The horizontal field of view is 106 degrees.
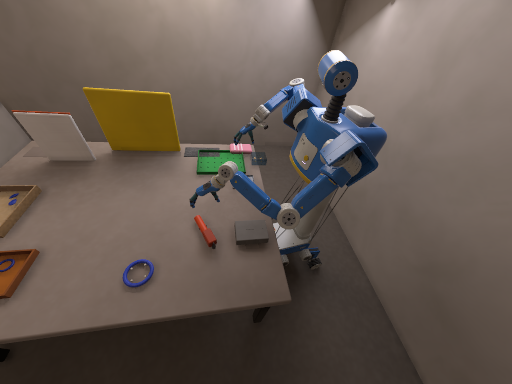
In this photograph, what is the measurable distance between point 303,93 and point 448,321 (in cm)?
157.1

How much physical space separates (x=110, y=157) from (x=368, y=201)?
2.14m

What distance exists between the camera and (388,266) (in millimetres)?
1565

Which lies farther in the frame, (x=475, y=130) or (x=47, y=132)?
(x=47, y=132)

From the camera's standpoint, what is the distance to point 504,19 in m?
0.91

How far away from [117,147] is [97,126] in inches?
60.80

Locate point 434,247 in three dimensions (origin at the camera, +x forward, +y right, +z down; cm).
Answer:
(122.5, 112.5, 35.0)

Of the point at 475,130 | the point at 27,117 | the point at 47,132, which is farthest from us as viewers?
the point at 47,132

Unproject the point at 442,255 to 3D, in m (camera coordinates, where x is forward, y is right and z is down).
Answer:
(1.182, 1.134, 0.386)

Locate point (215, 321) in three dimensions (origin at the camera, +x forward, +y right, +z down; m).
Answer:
(1.417, -0.295, 0.944)

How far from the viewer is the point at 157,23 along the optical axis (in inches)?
74.87

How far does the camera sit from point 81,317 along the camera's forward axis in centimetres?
77.3

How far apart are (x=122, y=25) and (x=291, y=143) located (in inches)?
94.85

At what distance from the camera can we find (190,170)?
1441 mm

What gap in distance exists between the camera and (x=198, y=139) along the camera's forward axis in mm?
2867

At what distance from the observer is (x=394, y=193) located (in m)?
1.49

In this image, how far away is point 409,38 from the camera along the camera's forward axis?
1.35 m

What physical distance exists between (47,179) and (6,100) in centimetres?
199.3

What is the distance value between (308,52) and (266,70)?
1.701 ft

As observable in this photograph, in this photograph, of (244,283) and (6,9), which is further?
(6,9)

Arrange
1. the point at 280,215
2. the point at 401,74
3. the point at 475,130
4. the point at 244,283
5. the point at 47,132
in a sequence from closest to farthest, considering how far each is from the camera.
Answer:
the point at 280,215 < the point at 244,283 < the point at 475,130 < the point at 47,132 < the point at 401,74

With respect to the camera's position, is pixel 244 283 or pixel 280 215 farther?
pixel 244 283

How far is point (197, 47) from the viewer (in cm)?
208.3
